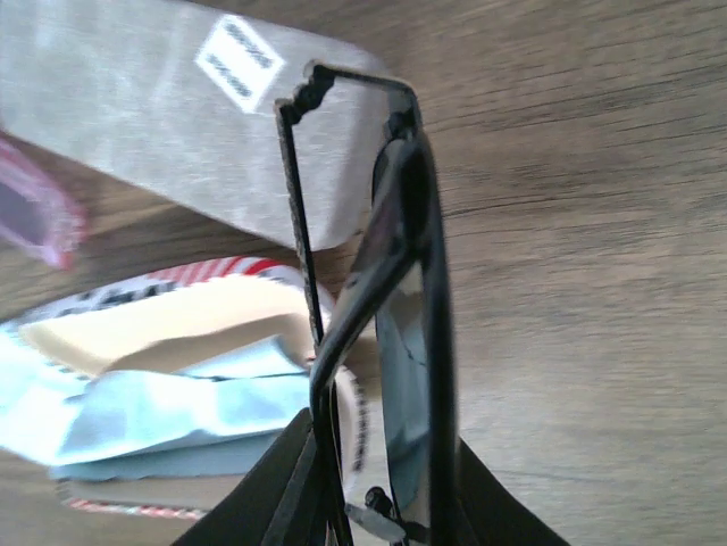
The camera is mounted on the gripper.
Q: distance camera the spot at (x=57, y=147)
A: ~17.5 cm
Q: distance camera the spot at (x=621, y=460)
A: ~15.8 cm
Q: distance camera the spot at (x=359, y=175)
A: ~14.6 cm
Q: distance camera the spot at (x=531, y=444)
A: ~16.9 cm
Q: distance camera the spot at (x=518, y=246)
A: ~15.5 cm
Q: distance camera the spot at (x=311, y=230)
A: ~14.3 cm
